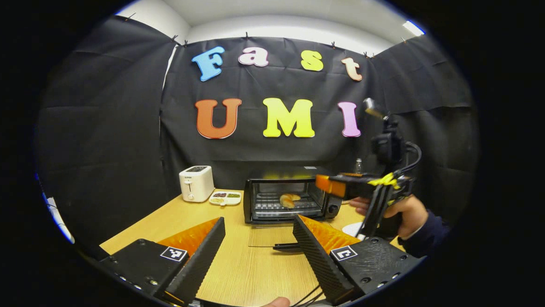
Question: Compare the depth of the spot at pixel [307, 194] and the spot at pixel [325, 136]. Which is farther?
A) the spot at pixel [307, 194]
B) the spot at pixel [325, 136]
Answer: B

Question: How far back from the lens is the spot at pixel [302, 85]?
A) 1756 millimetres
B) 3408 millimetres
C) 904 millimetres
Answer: C

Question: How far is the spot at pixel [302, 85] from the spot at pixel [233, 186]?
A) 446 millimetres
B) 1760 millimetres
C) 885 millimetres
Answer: C

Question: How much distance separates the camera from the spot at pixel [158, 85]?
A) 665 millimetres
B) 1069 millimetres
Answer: A

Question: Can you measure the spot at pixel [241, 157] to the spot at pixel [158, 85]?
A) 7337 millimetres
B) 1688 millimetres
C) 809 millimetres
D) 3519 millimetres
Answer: C

